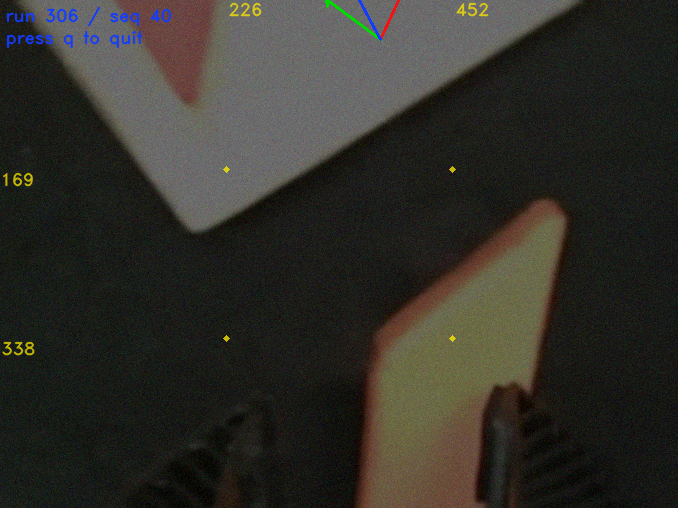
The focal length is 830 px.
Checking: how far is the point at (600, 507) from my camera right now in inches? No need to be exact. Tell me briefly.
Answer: Maybe 4 inches.
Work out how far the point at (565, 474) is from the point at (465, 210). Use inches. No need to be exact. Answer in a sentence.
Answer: It comes to 2 inches.
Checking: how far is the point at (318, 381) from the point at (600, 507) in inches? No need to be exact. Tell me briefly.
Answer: 2 inches
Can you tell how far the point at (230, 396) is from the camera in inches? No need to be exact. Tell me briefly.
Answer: Around 5 inches.
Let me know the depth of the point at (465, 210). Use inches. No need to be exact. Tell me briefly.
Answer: Roughly 5 inches.
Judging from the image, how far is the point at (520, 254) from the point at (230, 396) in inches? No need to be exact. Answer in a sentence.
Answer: It comes to 2 inches.
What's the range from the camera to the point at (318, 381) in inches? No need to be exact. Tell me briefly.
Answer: Around 5 inches.
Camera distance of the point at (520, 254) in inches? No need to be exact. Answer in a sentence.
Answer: Its depth is about 5 inches.
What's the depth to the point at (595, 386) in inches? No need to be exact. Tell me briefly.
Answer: About 6 inches from the camera.
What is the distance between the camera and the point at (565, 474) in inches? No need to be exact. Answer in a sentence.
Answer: The point at (565, 474) sits about 4 inches away.
